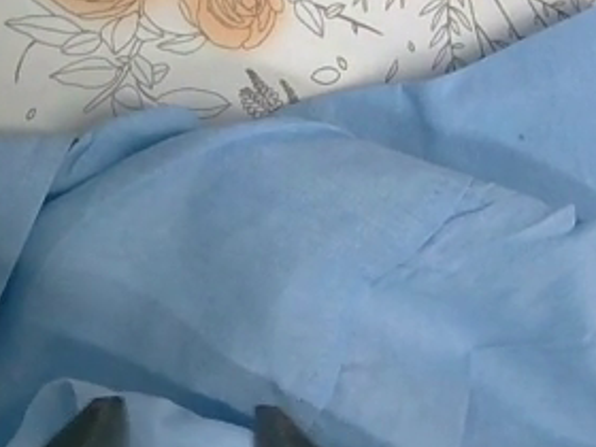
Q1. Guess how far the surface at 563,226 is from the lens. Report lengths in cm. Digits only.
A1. 23.7

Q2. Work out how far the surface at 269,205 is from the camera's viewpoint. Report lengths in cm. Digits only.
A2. 21.1

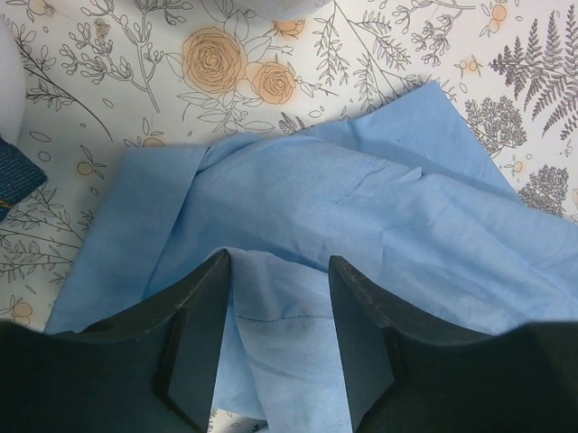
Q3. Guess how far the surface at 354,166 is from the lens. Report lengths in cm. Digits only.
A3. 21.3

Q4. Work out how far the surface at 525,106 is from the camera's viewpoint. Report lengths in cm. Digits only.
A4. 28.8

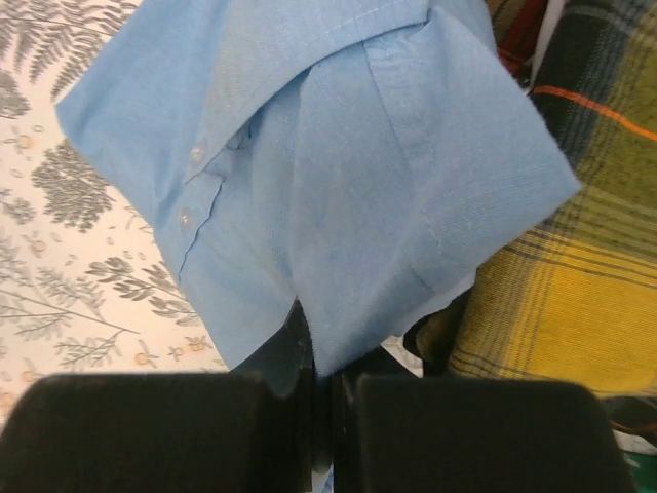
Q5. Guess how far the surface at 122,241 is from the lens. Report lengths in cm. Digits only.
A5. 27.8

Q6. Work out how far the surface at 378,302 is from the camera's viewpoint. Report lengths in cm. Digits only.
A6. 8.7

